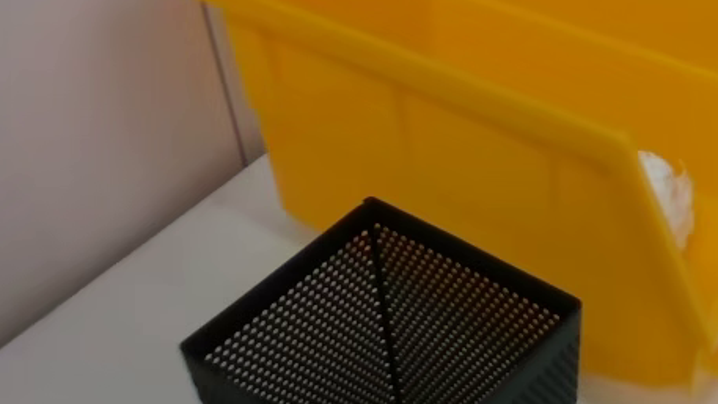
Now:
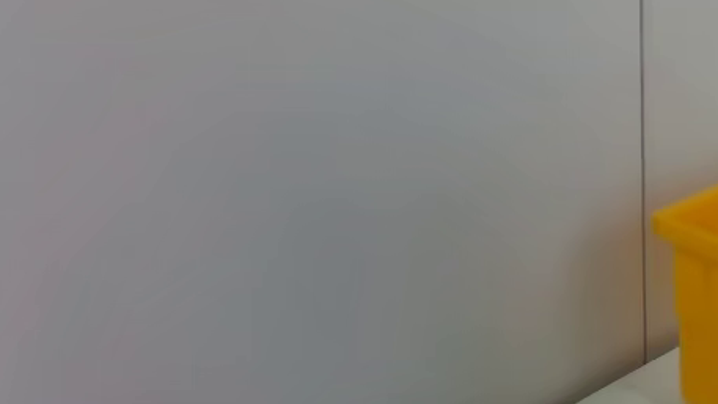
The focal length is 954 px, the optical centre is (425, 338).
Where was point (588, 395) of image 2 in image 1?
[174, 219]
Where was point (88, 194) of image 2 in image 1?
out of view
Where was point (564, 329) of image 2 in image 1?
[115, 140]
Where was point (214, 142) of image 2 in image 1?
out of view
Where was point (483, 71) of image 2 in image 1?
out of view
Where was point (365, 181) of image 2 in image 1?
out of view
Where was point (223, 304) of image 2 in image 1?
out of view
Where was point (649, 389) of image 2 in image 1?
[247, 202]
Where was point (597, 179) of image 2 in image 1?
out of view
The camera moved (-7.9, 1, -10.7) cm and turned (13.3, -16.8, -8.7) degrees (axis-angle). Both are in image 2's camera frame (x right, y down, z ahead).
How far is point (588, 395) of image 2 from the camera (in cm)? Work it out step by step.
Same point in image 1: (174, 219)
Lens distortion: small
Corrected for the turn = (174, 219) rotated by (-13.3, 16.8, 8.7) degrees = (463, 428)
Parallax in x = 463 − 588 = -125 px
Pixels from centre = 463 − 425 = 38 px
Depth = (focal length × move right − pixels from centre × move ahead) ÷ parallax = (954 × (-7.9) − 38 × (-10.7)) ÷ (-125) = (-7536.6 − (-406.6)) ÷ (-125) = -7130 ÷ (-125) = 57.0 cm
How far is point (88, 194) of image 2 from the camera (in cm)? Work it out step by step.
Same point in image 1: out of view, so can't triangulate
Depth ≈ 35.9 cm
